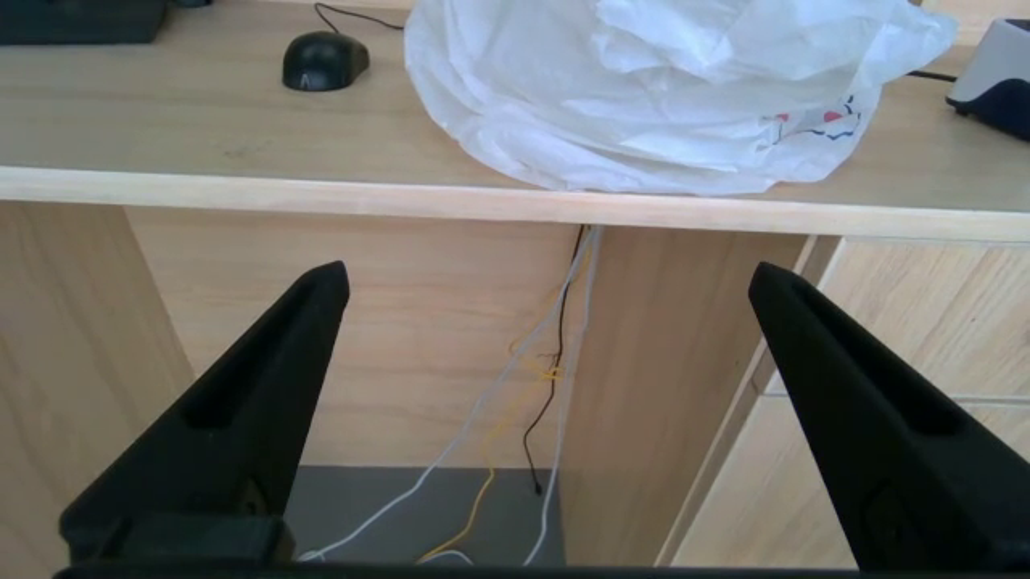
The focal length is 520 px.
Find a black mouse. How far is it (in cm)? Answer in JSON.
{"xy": [327, 57], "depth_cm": 37.5}
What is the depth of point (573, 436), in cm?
91.9
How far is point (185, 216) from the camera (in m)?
0.741
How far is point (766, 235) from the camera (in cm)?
35.2
